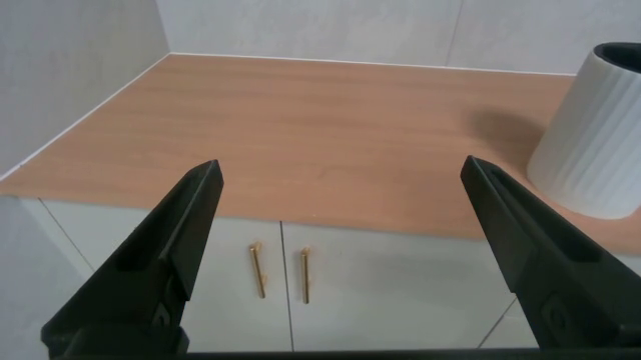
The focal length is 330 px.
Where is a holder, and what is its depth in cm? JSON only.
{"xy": [591, 130], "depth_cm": 41.9}
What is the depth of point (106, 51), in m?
0.699
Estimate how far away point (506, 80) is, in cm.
84.2
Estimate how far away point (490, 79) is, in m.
0.847
